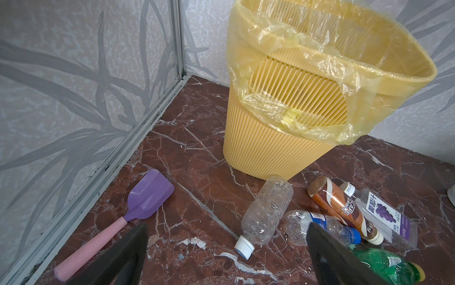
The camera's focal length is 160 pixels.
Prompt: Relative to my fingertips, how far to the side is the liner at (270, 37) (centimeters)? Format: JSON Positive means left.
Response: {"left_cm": -4.6}

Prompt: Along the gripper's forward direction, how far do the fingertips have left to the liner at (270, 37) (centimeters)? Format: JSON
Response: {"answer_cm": 12.2}

